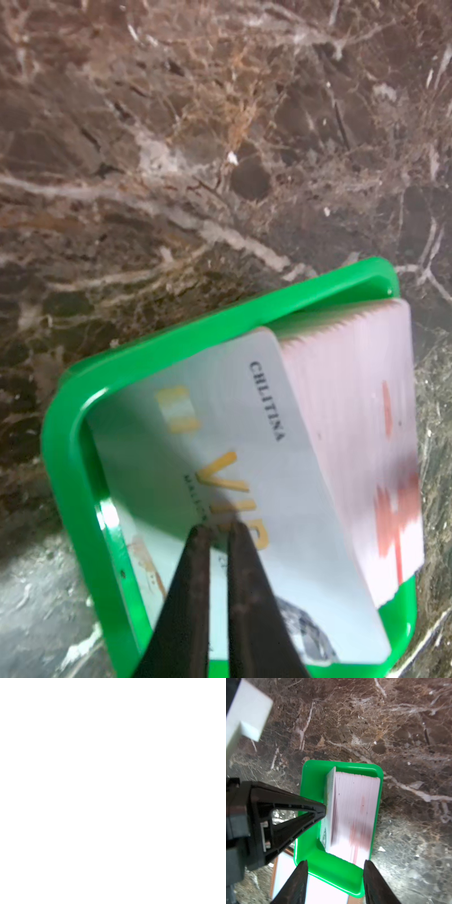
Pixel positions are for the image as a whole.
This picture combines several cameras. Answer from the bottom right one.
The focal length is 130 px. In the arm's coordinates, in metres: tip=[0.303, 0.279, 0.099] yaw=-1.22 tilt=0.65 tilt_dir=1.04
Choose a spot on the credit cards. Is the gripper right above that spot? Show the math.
Credit cards: at (354, 811)
Going straight down, the gripper lands at: (350, 848)
Offset right in the picture ≈ 0.006 m
Offset up in the picture ≈ 0.036 m
Picture right, in the arm's axes = (cos(yaw), sin(yaw)) = (cos(-1.22), sin(-1.22)) = (0.344, -0.939)
Picture up, in the arm's axes = (-sin(yaw), cos(yaw)) = (0.939, 0.344)
Move = offset right · picture right + offset up · picture up = 0.006 · (0.344, -0.939) + 0.036 · (0.939, 0.344) = (0.036, 0.007) m
Goal = tip + move = (0.303, 0.279) + (0.036, 0.007) = (0.339, 0.286) m
Distance to move = √(0.036² + 0.007²) = 0.037 m
Lined up (within 0.02 m)? 0.037 ≥ 0.02, so no
